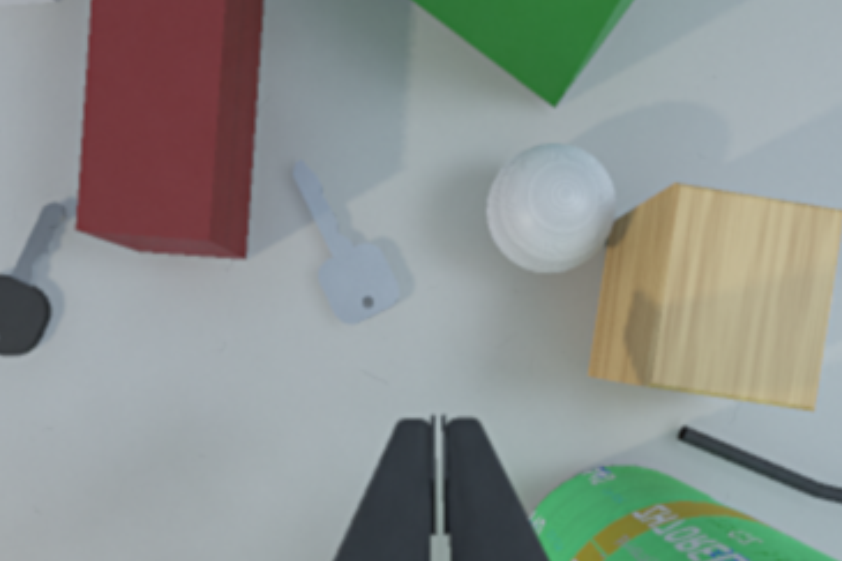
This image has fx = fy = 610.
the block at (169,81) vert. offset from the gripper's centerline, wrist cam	up 2.6 in
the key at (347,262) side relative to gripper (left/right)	left
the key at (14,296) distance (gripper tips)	6.1 in
